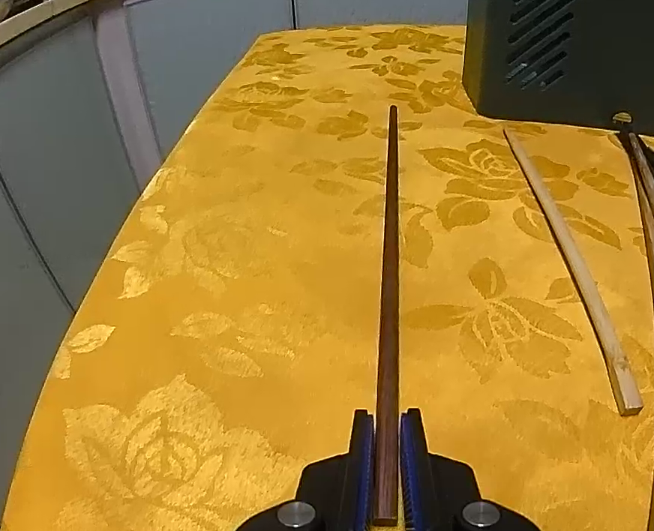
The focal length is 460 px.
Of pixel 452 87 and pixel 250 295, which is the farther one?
pixel 452 87

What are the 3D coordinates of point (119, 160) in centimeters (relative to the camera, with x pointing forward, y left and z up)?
(104.1, 51.3, 26.6)

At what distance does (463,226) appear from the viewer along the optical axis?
19.6 cm

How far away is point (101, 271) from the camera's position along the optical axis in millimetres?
197

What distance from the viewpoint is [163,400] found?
14.2 centimetres

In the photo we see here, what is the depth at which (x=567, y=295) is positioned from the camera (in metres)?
0.160

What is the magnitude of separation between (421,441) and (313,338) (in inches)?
2.49

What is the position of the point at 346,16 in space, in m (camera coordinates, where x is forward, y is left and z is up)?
(0.866, -0.026, 0.523)

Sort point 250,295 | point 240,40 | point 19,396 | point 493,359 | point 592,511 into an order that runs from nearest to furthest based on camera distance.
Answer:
1. point 592,511
2. point 493,359
3. point 250,295
4. point 19,396
5. point 240,40

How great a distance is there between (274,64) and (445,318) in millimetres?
326

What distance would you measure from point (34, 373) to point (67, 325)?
0.454 ft

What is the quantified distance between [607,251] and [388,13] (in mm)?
859

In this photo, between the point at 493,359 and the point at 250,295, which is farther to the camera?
the point at 250,295

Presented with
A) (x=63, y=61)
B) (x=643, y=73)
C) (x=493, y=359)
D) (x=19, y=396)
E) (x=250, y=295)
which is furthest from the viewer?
(x=63, y=61)

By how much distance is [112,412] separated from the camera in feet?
0.458

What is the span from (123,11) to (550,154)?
971 mm

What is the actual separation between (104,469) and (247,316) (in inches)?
2.94

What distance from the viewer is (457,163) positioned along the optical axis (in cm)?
23.7

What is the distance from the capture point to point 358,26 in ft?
1.592

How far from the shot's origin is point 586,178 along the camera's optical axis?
222 mm

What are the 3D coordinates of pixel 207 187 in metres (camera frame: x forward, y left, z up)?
(0.238, 0.064, 0.042)

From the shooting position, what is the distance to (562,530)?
0.317ft

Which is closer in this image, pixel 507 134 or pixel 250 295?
pixel 250 295
